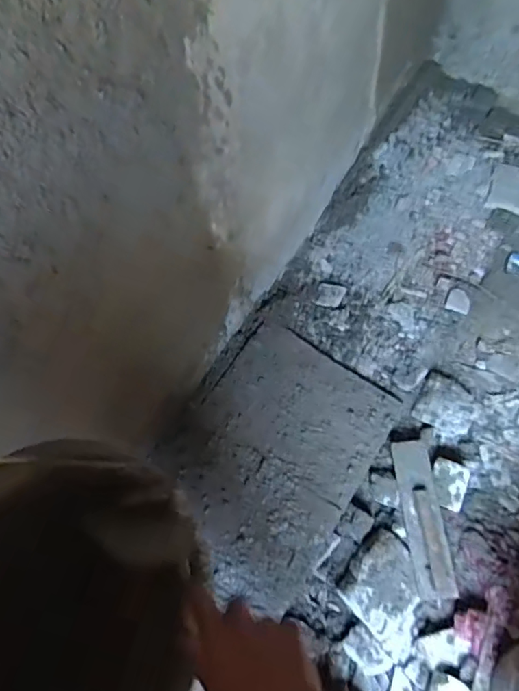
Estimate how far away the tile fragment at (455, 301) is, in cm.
176.9
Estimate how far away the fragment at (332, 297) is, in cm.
179.1
